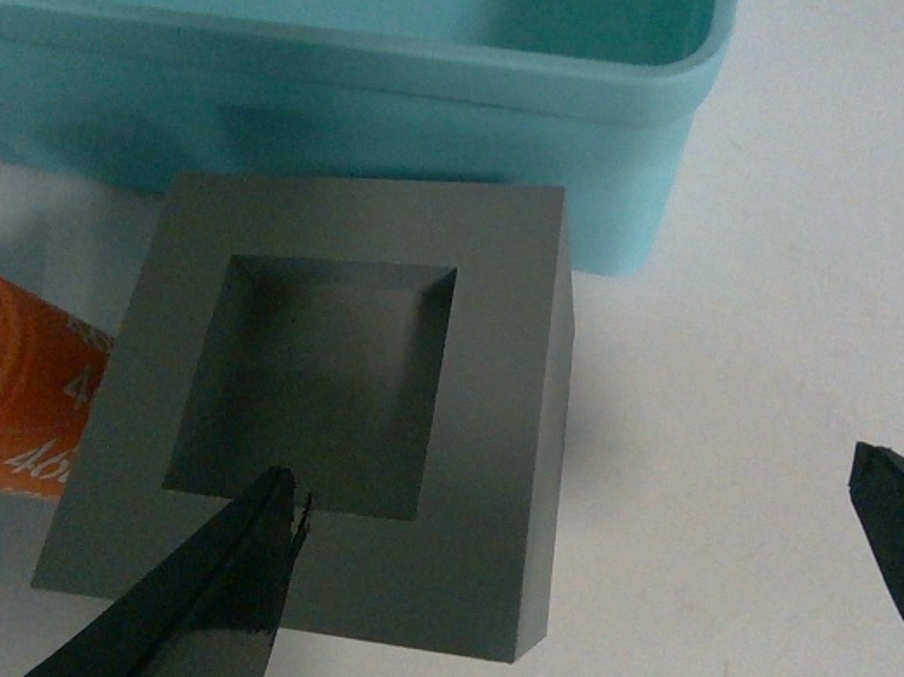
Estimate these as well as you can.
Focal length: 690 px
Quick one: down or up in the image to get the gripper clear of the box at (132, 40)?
Down
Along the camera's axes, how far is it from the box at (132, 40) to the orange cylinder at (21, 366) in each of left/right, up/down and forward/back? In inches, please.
0.8 in left / 2.8 in down / 0.2 in back
